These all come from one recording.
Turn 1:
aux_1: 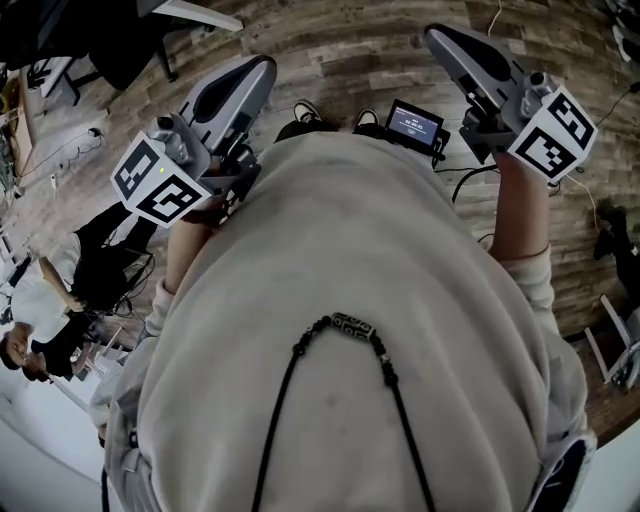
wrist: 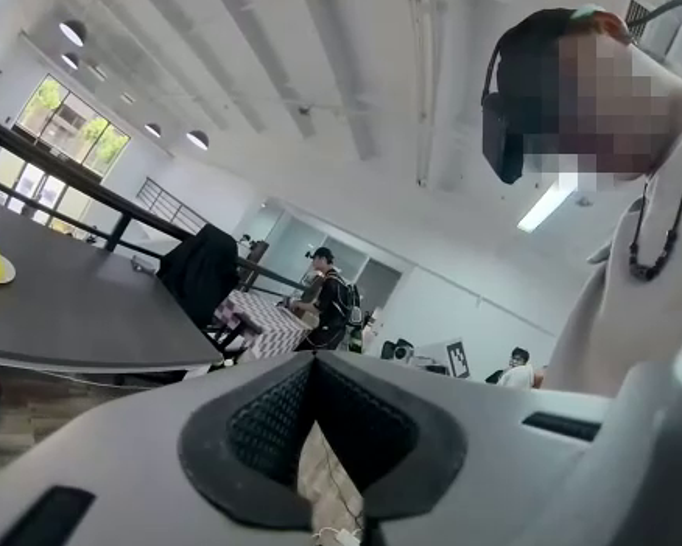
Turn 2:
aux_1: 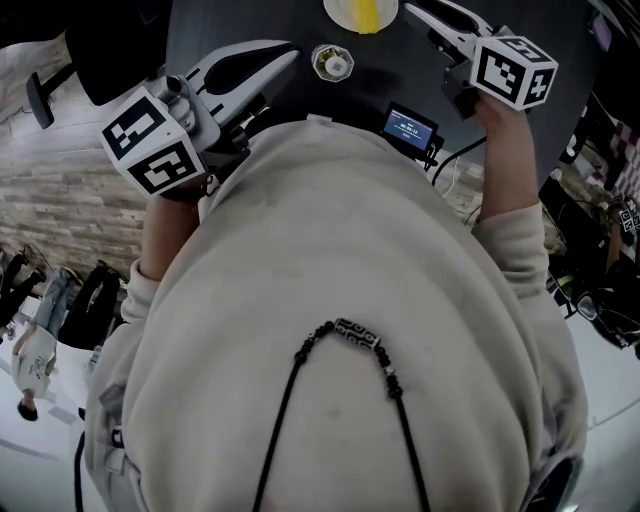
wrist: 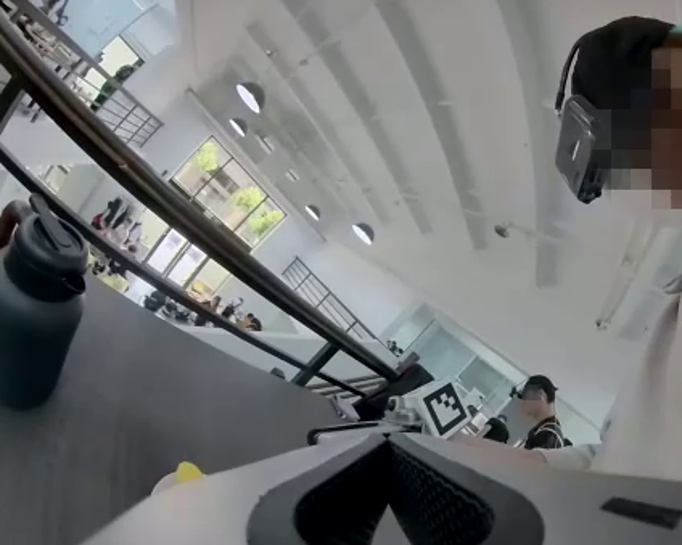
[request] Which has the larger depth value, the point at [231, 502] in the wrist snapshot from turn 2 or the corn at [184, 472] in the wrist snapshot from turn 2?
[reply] corn at [184, 472] in the wrist snapshot from turn 2
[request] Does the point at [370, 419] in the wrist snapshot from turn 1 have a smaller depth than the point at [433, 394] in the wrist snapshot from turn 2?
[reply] Yes.
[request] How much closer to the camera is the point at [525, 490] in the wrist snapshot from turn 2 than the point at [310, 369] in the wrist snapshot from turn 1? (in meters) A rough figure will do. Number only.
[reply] 0.06
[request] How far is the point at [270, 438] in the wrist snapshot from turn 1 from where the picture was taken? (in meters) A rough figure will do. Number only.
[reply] 0.08
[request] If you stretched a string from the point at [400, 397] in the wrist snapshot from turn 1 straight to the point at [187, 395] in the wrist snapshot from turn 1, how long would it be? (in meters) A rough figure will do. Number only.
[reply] 0.07
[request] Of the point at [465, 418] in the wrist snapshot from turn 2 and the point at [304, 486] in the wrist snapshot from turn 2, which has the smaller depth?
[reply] point at [304, 486] in the wrist snapshot from turn 2
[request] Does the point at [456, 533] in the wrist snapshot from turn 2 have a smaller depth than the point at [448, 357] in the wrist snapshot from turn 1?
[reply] Yes.
